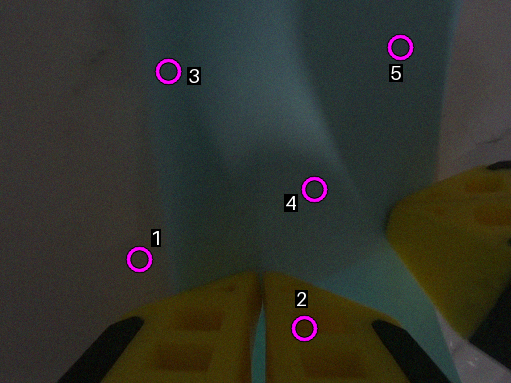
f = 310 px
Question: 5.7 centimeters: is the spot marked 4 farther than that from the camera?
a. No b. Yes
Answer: b. Yes

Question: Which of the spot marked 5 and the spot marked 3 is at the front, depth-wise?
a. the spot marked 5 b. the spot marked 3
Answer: b. the spot marked 3

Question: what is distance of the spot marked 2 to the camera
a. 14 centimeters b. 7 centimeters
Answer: b. 7 centimeters

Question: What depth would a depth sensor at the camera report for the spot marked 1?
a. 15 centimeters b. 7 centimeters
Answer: b. 7 centimeters

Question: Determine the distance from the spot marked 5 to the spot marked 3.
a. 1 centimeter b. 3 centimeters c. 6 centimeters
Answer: c. 6 centimeters

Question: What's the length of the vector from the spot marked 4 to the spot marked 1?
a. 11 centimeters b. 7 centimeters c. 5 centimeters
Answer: c. 5 centimeters

